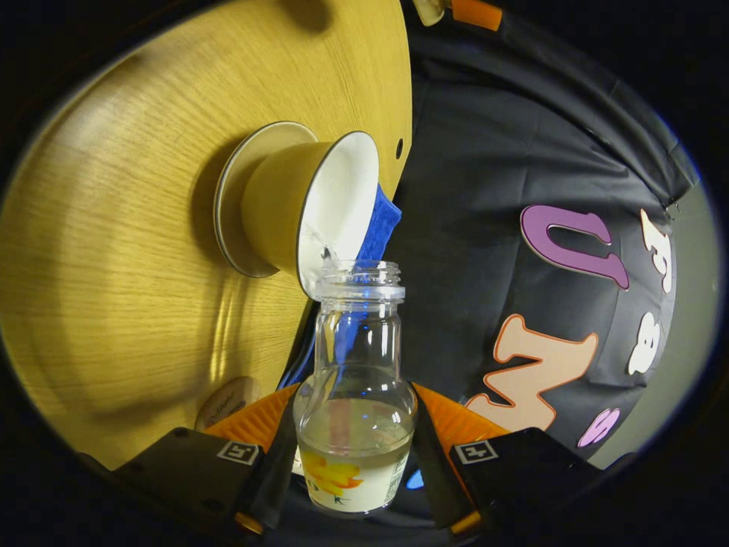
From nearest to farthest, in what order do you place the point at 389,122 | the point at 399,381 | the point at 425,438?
the point at 425,438, the point at 399,381, the point at 389,122

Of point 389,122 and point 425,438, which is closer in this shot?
point 425,438

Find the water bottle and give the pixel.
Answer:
(355, 396)

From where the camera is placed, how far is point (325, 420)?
8.3 cm

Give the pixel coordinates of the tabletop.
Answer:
[122, 251]

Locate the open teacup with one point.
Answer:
[311,205]

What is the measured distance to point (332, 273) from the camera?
0.332 ft

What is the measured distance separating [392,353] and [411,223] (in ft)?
1.781

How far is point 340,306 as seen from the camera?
97 millimetres

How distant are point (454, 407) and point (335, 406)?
6.5 cm

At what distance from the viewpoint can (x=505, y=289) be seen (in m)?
0.476

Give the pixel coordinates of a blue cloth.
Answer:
[376, 227]

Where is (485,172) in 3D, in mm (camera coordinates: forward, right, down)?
(533, 355, -344)

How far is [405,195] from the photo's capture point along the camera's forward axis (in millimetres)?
639

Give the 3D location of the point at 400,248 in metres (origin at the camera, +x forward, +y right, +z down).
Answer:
(0.581, 0.092, -0.074)

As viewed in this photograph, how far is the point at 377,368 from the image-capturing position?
0.098 m

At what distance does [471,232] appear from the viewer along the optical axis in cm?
54.6

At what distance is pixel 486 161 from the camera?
0.522 metres

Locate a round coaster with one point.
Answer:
(226, 400)

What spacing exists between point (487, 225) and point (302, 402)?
61.7 centimetres

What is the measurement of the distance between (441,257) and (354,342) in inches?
19.50
